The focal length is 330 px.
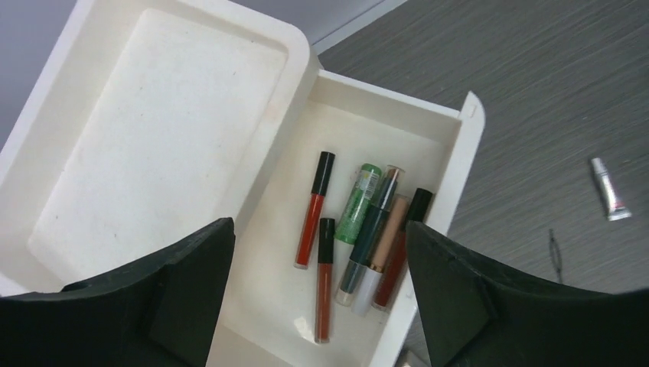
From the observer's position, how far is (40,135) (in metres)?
0.264

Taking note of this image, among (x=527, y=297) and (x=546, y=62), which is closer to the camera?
(x=527, y=297)

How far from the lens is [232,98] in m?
0.247

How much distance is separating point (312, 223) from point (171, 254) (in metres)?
0.194

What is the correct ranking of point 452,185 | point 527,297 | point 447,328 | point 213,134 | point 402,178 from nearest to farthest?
point 527,297, point 447,328, point 452,185, point 213,134, point 402,178

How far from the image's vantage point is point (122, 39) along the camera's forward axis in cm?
28.5

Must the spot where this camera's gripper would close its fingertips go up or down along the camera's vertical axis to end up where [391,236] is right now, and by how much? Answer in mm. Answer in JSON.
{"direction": "down", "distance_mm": 24}

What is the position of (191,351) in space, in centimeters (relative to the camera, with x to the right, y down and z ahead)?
(-4.1, 5.1, 10.2)

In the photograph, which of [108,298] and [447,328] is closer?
[108,298]

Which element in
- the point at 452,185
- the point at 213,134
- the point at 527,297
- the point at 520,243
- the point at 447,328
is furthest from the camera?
the point at 520,243

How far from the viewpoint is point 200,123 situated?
0.828 ft

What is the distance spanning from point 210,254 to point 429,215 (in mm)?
144

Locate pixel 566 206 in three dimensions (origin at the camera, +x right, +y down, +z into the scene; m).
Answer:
(0.281, 0.025, 0.379)

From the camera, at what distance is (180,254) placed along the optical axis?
98 millimetres

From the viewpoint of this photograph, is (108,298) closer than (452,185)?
Yes

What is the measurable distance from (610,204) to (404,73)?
0.947 feet

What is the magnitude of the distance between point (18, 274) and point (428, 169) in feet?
1.103

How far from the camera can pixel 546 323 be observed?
0.181 feet

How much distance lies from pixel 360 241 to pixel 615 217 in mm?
306

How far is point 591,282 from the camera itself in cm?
36.1

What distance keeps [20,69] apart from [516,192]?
58.7 cm

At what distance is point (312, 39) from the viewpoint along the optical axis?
0.503 metres

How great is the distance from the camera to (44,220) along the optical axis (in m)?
0.285

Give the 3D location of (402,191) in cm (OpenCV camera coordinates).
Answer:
(6.7, 0.5, 28.0)

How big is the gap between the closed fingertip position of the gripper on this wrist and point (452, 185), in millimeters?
106

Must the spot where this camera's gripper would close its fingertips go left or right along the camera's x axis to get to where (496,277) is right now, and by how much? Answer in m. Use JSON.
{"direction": "right", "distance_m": 0.045}

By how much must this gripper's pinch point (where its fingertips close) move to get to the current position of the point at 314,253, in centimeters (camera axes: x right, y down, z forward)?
(-0.6, 4.2, 14.2)
